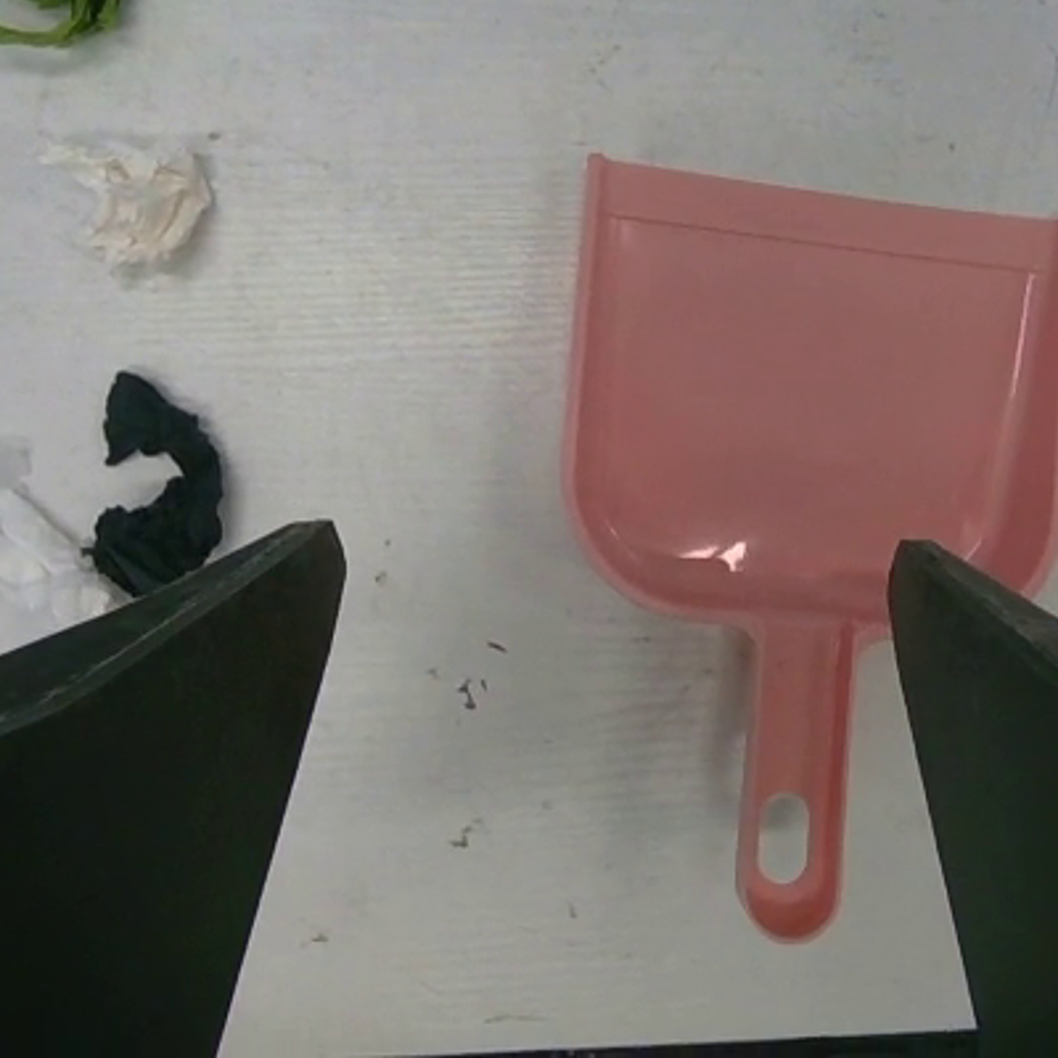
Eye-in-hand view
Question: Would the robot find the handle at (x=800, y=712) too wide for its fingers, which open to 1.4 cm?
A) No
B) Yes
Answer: B

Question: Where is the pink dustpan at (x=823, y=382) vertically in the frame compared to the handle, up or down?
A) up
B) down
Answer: A

